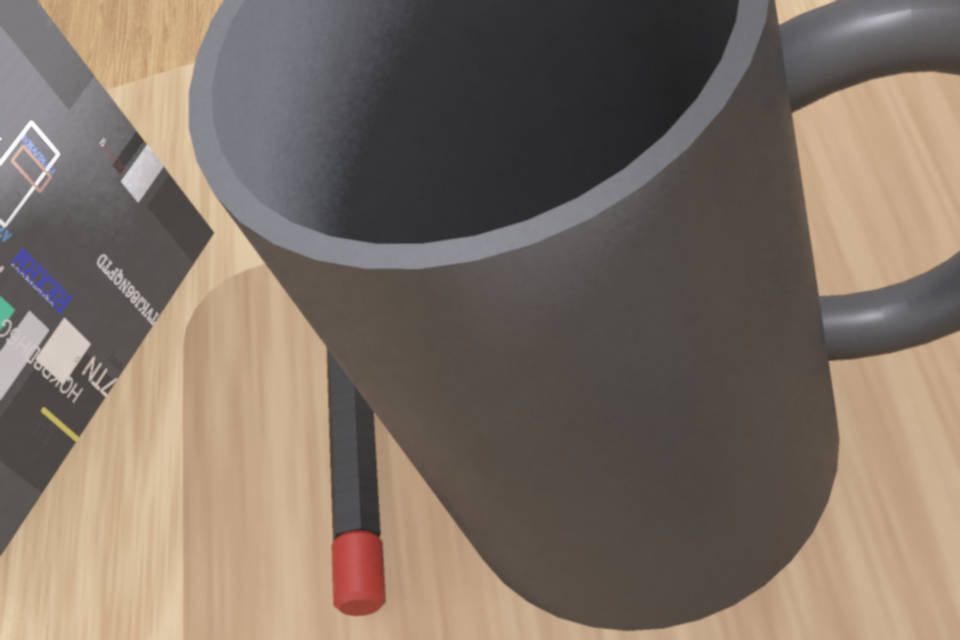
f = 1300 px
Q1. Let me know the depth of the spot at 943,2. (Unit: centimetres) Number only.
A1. 14.4

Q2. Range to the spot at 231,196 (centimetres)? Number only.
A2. 14.0

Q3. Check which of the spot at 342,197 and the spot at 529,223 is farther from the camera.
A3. spot at 342,197

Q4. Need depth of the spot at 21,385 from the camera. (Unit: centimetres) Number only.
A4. 24.6

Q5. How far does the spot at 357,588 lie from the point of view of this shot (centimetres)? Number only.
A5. 21.6

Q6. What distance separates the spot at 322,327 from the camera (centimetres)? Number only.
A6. 15.2

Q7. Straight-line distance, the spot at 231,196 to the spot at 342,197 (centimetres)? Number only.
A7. 4.5

